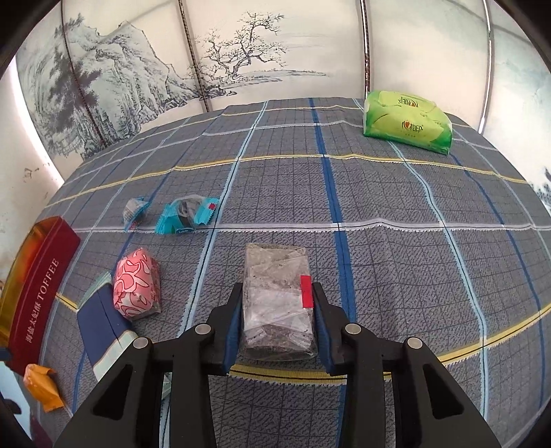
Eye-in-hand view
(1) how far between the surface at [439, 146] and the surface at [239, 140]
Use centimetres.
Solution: 29.6 cm
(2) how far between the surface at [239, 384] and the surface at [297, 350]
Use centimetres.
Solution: 4.6 cm
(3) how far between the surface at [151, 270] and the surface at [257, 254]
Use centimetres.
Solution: 9.1 cm
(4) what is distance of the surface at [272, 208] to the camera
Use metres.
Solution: 0.184 m
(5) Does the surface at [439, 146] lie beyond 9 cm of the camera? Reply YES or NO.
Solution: YES
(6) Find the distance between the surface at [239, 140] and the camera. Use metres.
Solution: 0.294 m
